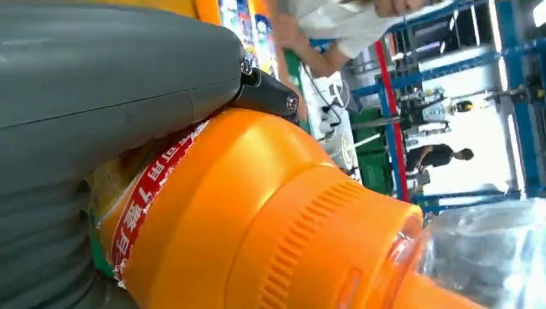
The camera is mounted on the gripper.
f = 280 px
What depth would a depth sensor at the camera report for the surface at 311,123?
83.0 centimeters.
